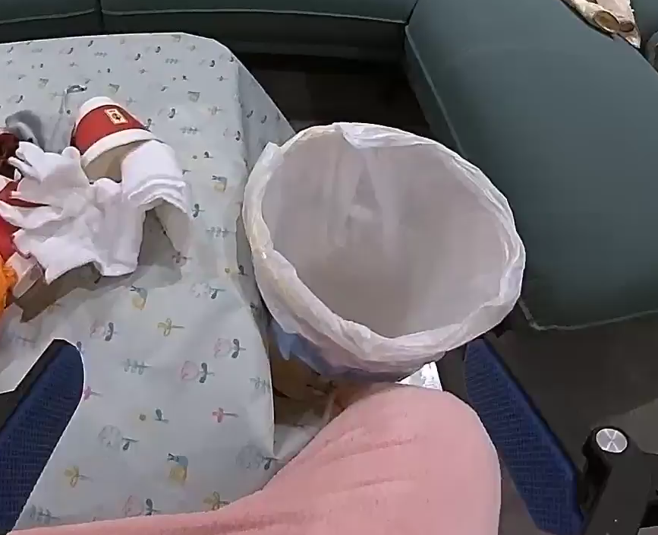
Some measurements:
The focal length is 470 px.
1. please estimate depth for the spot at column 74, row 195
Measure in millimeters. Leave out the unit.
331
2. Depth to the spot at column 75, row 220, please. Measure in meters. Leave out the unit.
0.334
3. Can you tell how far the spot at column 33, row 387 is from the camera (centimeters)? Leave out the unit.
8.3
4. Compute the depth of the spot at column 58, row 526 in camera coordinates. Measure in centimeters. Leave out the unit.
24.1
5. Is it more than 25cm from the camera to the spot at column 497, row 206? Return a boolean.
True
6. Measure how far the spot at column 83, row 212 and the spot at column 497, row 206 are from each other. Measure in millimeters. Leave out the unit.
382
